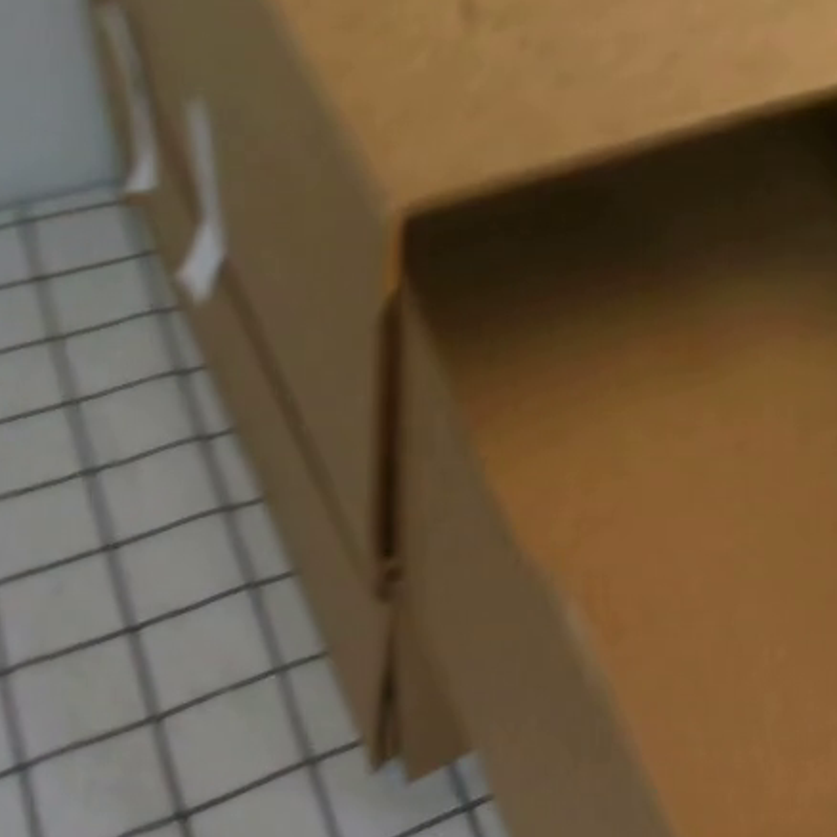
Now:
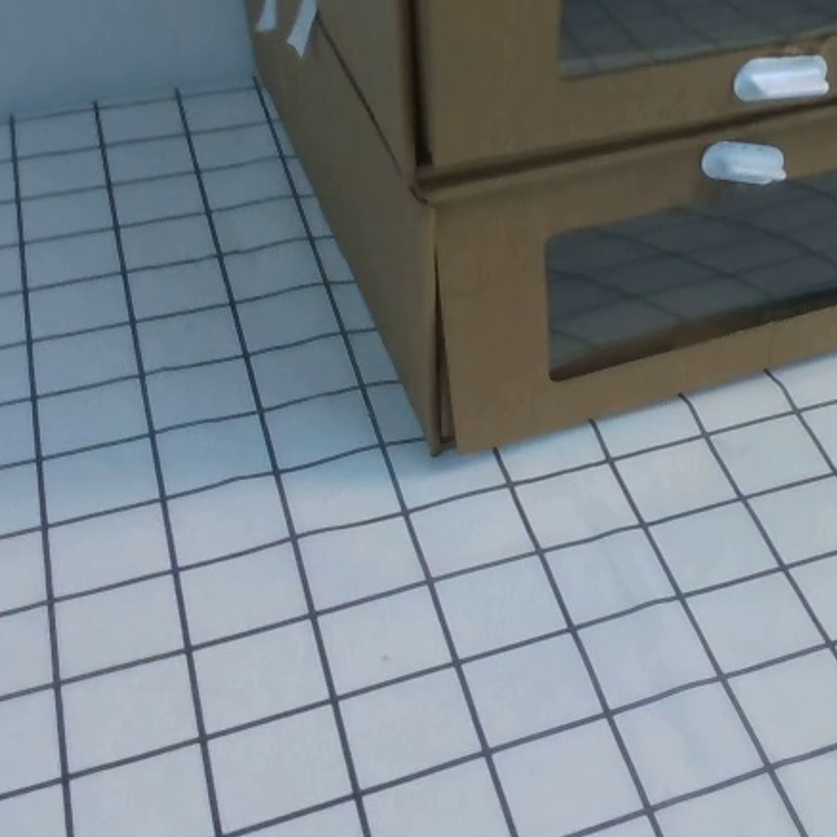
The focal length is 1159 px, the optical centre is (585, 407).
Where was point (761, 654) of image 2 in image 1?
out of view
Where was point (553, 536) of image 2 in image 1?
out of view
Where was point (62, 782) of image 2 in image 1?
out of view
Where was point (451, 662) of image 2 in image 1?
out of view
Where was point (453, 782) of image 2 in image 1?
out of view
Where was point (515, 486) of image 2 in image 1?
[474, 814]
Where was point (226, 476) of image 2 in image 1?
[118, 826]
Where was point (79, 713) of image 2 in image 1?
out of view
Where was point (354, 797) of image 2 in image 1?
out of view
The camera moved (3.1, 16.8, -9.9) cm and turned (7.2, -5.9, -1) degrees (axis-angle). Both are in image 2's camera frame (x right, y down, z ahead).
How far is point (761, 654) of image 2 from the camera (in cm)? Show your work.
Match in image 1: out of view, so can't triangulate
Estimated depth ≈ 45.8 cm
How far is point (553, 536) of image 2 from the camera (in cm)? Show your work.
Match in image 1: out of view, so can't triangulate
Estimated depth ≈ 49.4 cm
